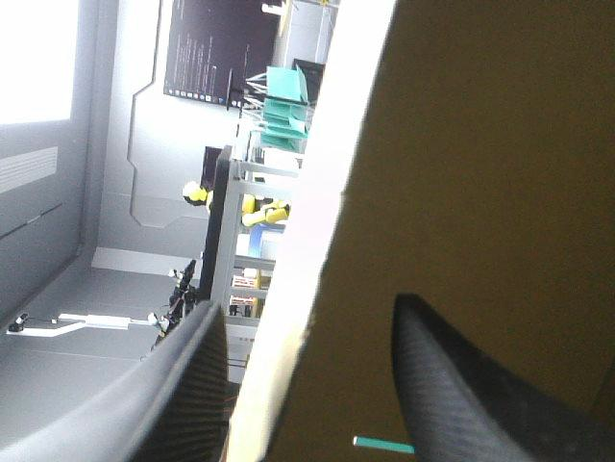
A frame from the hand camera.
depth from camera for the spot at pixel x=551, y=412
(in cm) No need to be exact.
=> Looks like 7 centimetres.
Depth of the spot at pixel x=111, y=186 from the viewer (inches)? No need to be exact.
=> Estimated at 186 inches.
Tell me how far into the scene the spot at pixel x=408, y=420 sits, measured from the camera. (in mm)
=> 105 millimetres or so.
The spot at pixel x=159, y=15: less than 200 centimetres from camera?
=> no
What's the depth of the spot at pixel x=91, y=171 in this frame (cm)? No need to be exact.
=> I'd say 463 centimetres.
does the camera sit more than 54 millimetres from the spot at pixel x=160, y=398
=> yes
